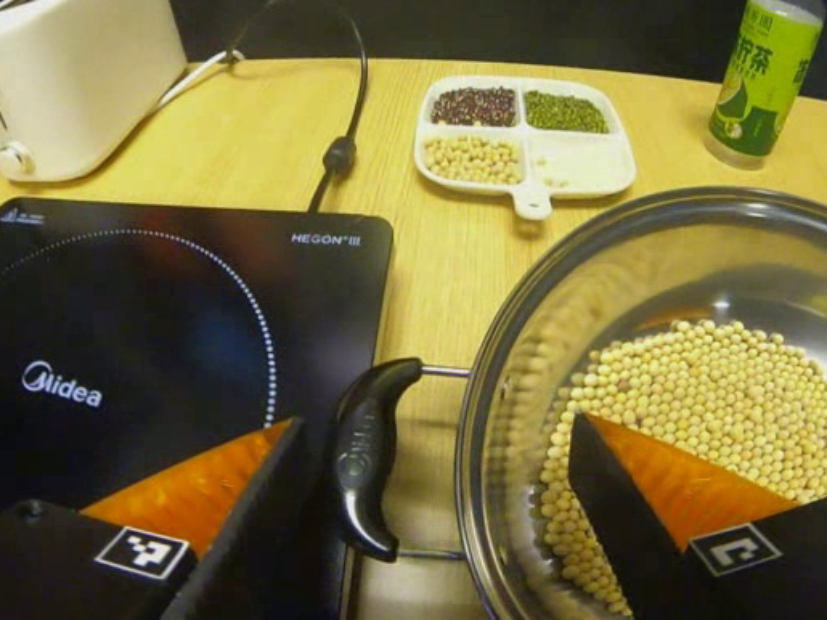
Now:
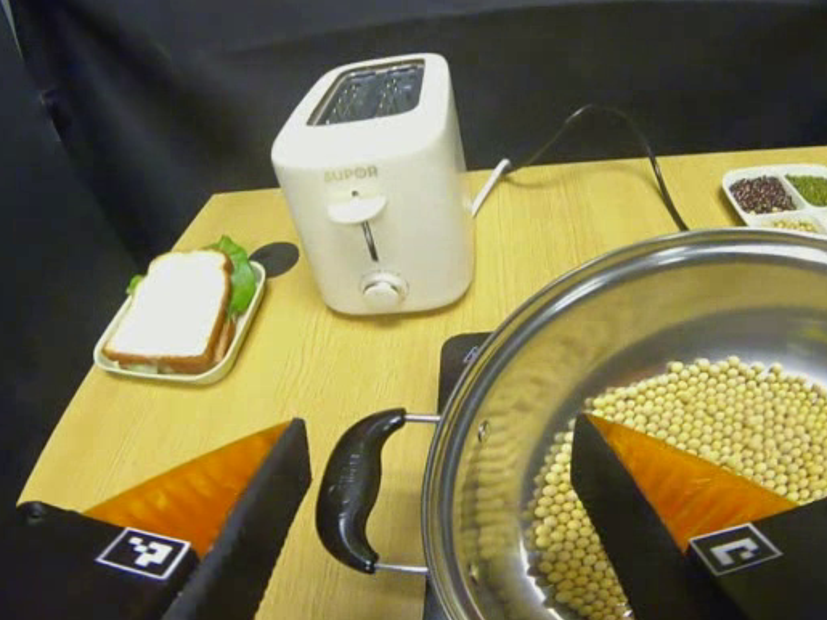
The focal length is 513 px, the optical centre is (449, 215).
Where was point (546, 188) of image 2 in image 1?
[255, 81]
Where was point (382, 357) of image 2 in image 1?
hidden
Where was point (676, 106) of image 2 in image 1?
[448, 13]
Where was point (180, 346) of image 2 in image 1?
out of view
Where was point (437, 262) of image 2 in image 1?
[52, 136]
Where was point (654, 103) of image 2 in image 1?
[419, 7]
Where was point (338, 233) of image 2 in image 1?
out of view
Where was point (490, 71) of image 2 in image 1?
out of view
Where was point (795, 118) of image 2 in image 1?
[615, 44]
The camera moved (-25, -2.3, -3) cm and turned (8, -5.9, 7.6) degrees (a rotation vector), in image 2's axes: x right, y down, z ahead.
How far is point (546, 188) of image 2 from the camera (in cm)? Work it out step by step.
Match in image 1: (255, 81)
Lens distortion: too large to triangulate
Depth by eye ≈ 51.4 cm
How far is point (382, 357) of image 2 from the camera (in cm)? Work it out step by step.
Match in image 1: hidden, so can't triangulate
Depth by eye ≈ 34.0 cm
